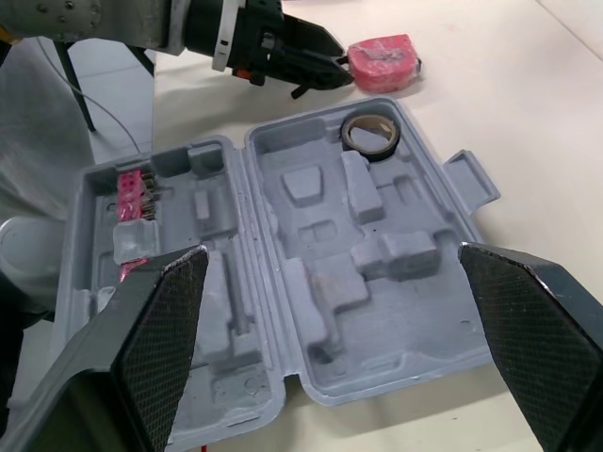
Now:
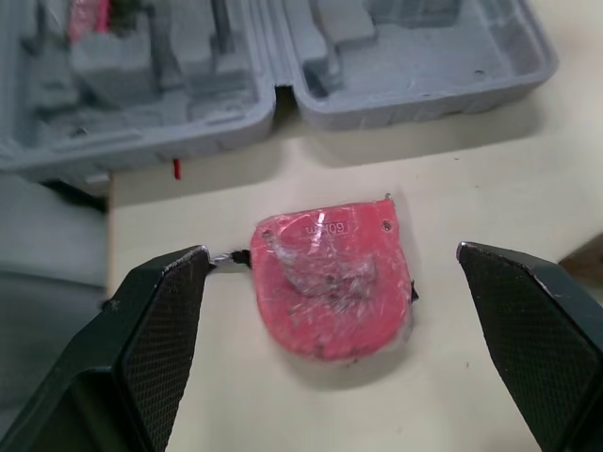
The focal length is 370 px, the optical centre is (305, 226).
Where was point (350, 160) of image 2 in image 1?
[357, 428]
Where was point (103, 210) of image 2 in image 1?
out of view
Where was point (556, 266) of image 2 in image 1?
on the gripper
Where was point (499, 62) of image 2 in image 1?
hidden
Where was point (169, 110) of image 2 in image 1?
[197, 393]
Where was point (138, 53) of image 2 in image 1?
hidden
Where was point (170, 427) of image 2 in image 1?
on the gripper
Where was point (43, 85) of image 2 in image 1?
hidden
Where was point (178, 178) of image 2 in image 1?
out of view
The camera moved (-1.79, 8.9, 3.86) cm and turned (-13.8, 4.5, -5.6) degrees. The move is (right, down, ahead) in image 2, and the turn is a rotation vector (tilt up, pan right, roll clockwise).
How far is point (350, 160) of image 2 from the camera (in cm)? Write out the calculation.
Same point in image 1: (357, 428)
Lens distortion: small
With the camera's turn undone = (357, 428) rotated by (13.8, -4.5, 5.6) degrees = (310, 326)
Disparity in y = 326 - 160 = 166 px
Pixels from centre = 326 - 226 = 100 px
Depth = (focal length * move down - pixels from centre * move ahead) / disparity = (370 * 8.9 - 100 * 3.86) / 166 = (3293 - 386) / 166 = 2907 / 166 = 17.5 cm
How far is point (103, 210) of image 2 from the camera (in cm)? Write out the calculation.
Same point in image 1: out of view, so can't triangulate
Estimated depth: about 15.9 cm
